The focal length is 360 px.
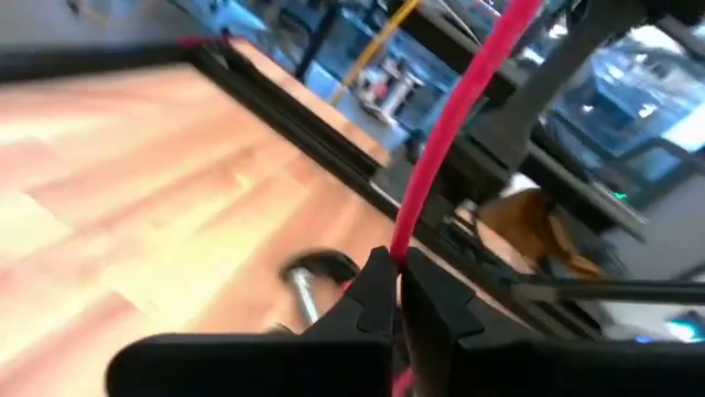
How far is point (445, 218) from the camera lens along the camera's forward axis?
1.515 ft

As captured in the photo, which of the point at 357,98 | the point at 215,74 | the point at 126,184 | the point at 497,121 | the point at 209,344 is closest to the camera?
the point at 209,344

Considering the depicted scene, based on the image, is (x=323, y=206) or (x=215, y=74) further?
(x=215, y=74)

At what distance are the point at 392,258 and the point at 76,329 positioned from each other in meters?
0.201

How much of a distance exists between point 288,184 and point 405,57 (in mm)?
2859

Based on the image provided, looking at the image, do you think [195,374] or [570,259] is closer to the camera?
[195,374]

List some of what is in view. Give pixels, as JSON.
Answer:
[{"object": "red cord", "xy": [442, 143]}]

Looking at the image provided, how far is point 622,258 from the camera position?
3.607 feet

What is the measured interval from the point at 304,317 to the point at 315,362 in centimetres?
26.1

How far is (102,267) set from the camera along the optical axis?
22.5 cm

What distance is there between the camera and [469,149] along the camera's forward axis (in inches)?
15.56

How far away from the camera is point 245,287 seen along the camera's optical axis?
273mm

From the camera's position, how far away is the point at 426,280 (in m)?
0.078

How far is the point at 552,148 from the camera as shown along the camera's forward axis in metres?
0.754

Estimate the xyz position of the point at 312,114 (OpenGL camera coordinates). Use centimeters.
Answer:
(-6.2, 12.4, -50.4)

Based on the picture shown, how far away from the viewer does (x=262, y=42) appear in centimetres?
261.8

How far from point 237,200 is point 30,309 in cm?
16.8

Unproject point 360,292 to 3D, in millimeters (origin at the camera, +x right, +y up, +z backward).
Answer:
(1, -19, -73)
